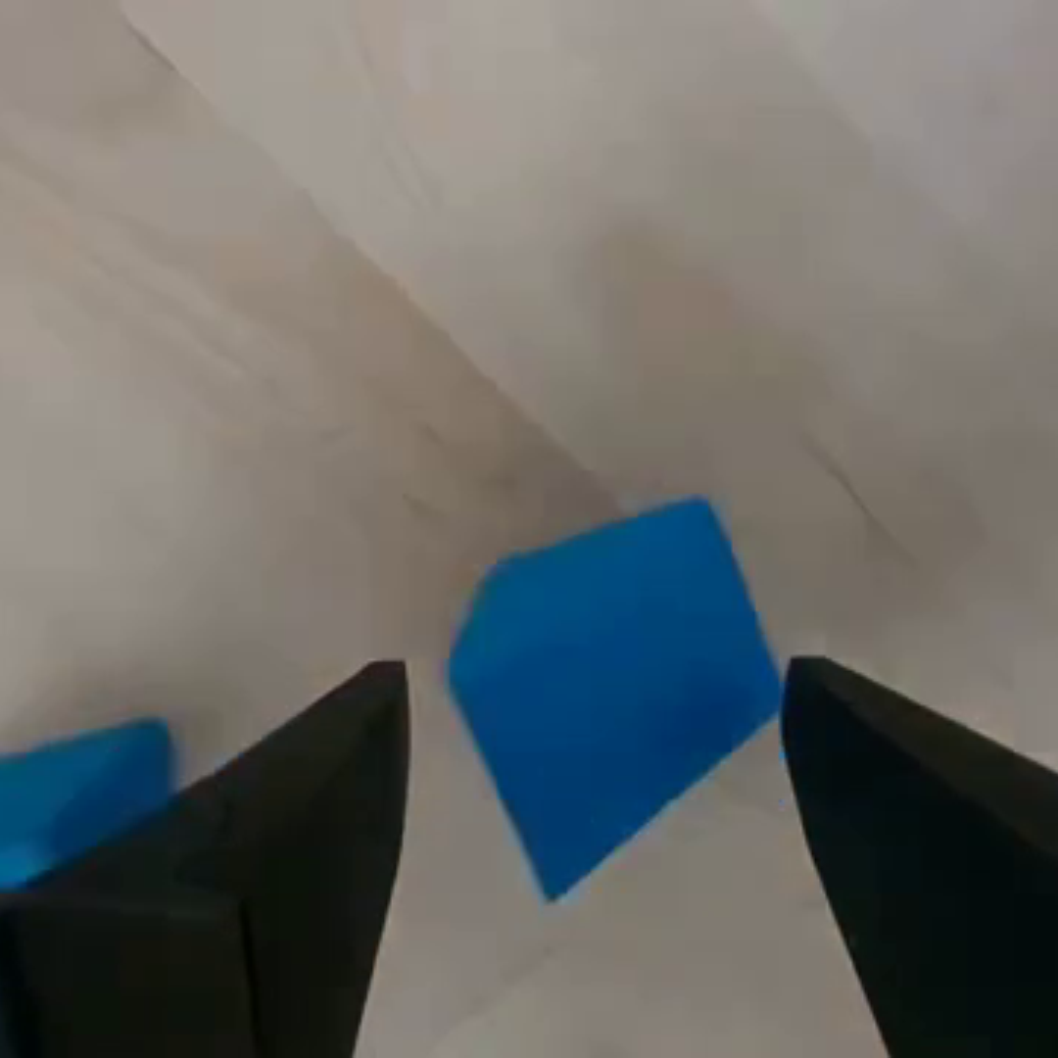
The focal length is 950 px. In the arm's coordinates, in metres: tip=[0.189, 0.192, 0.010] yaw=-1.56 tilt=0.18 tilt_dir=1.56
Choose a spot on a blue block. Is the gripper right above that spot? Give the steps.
Blue block: pixel (618, 692)
Going straight down, the gripper lands at: (591, 693)
Gap right in the image ≈ 0.004 m
Gap up in the image ≈ 0.003 m
Image right, in the arm's axes = (cos(yaw), sin(yaw)) = (cos(-1.56), sin(-1.56)) = (0.011, -1.000)
Image up, in the arm's axes = (-sin(yaw), cos(yaw)) = (1.000, 0.011)
Move = gap right · image right + gap up · image up = 0.004 · (0.011, -1.000) + 0.003 · (1.000, 0.011) = (0.003, -0.004) m
Goal = tip + move = (0.189, 0.192) + (0.003, -0.004) = (0.192, 0.188) m
Length of the move = √(0.003² + (-0.004)²) = 0.005 m
Lined up (within 0.02 m)? 0.005 < 0.02, so yes
